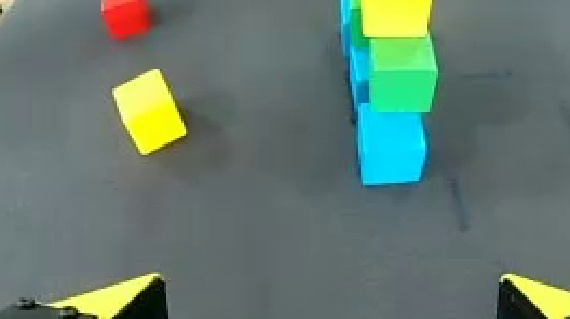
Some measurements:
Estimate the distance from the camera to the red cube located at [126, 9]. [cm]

29.6

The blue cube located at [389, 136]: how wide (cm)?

3.1

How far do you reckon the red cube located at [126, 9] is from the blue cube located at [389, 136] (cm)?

21.7

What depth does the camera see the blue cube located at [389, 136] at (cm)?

21.3

